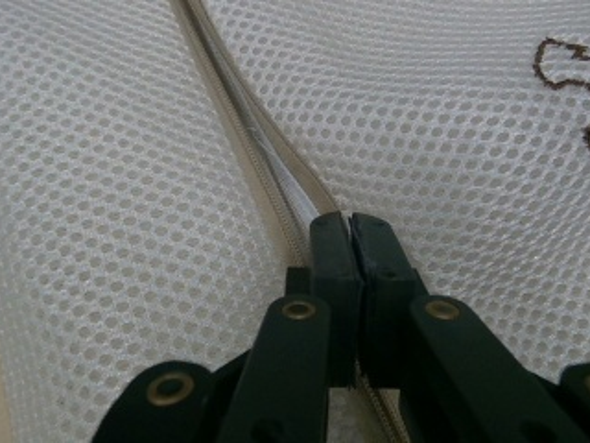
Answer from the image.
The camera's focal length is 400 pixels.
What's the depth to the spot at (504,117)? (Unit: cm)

11.2

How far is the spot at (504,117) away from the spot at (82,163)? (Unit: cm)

12.7

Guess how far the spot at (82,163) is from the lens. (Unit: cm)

12.7

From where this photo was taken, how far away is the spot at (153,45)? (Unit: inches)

5.5

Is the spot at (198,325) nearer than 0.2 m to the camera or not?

yep

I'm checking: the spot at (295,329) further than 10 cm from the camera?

nope

